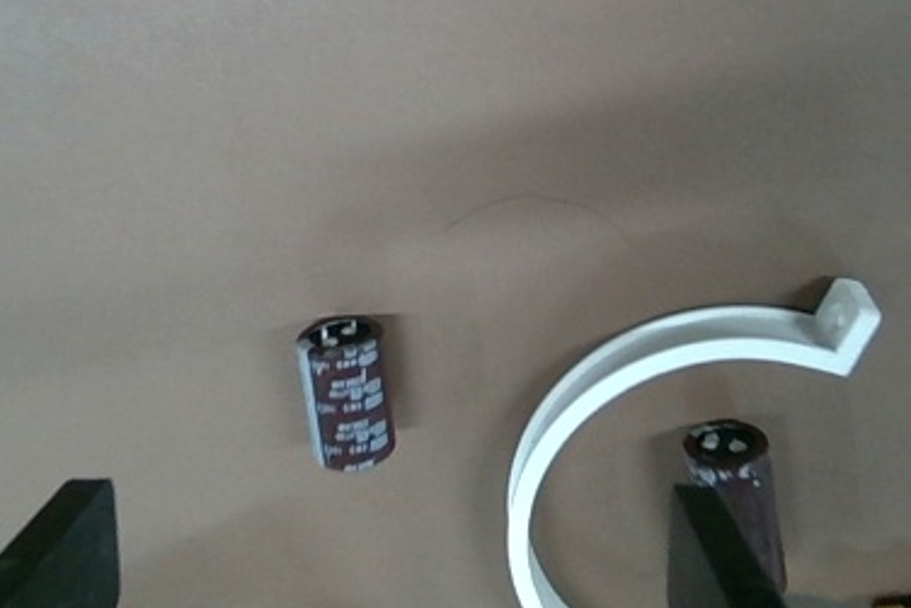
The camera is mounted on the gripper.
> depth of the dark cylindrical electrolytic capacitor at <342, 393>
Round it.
32 cm
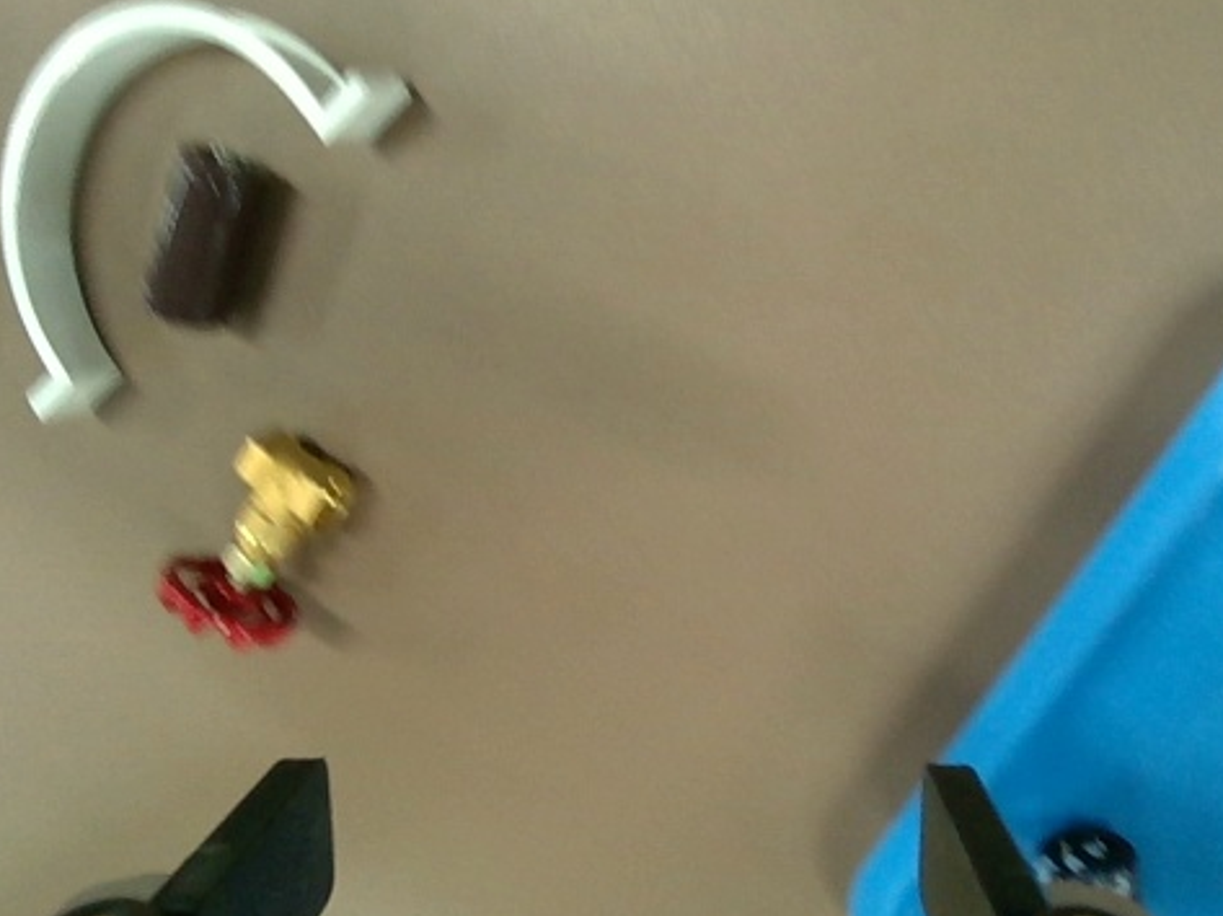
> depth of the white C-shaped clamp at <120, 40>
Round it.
35 cm
